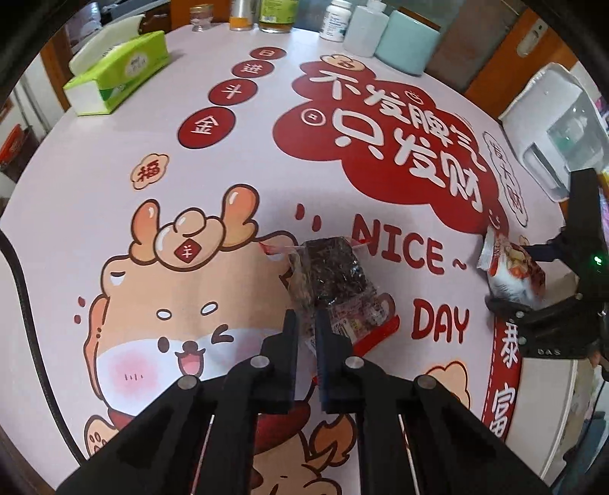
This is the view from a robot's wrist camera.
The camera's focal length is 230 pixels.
Relative to the camera, the surface at x=265, y=448 sits at a depth of 4.4 in.
The z-distance from the camera to the dark snack block at pixel x=328, y=280 is 5.0 in.
In camera coordinates, the surface at x=403, y=280 has a depth of 6.5 in.
The depth at the surface at x=271, y=144 is 7.2 in.
From the viewpoint, the surface at x=137, y=344 is farther than the surface at x=290, y=328 by approximately 0.8 in.
The Euclidean distance from the dark snack block at pixel x=328, y=280 to the surface at x=265, y=448 measures 4.6 in.
The Euclidean distance from the surface at x=254, y=91 to the surface at x=137, y=344 measures 10.2 in.
The range from the camera to the surface at x=375, y=180 is 7.5 in.
